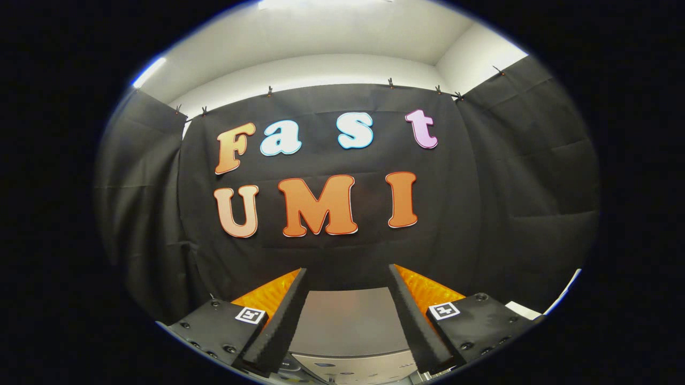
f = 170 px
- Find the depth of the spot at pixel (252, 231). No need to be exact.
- It's 817 mm away.
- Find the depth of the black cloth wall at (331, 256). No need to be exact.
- It's 818 mm away.
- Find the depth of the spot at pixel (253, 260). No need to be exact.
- It's 808 mm away.
